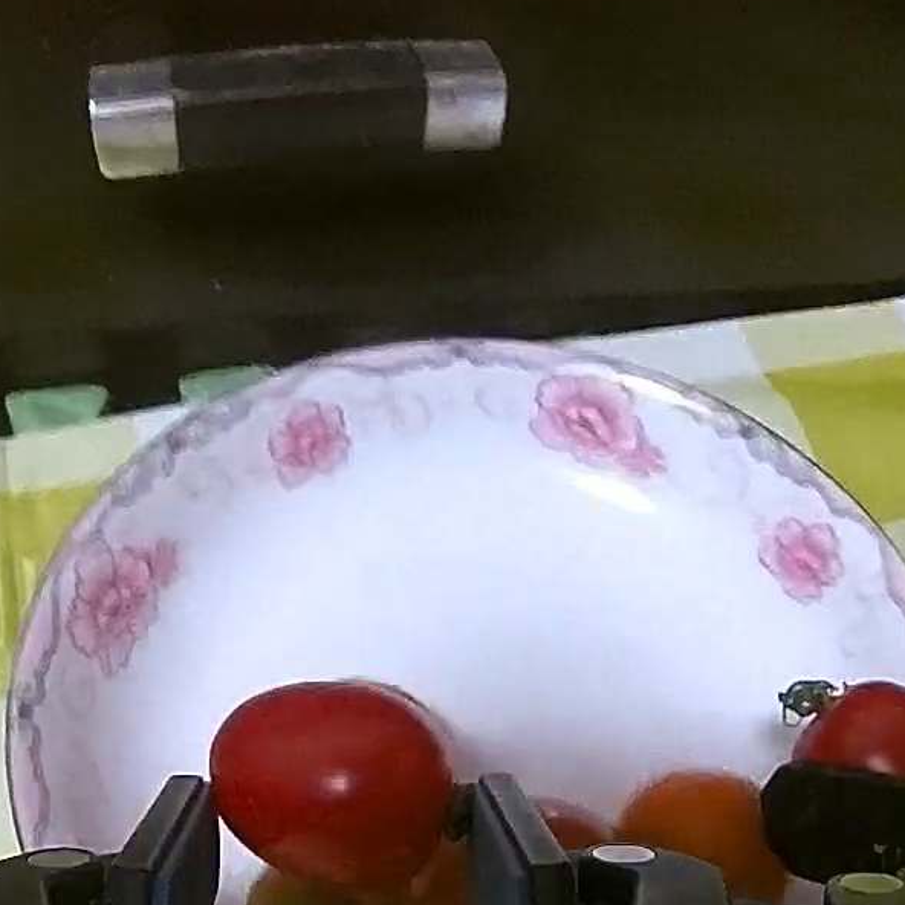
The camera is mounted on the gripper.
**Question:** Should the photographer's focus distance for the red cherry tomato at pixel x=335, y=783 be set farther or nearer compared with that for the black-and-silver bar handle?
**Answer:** nearer

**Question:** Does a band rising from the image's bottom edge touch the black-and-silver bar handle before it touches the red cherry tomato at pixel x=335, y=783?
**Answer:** no

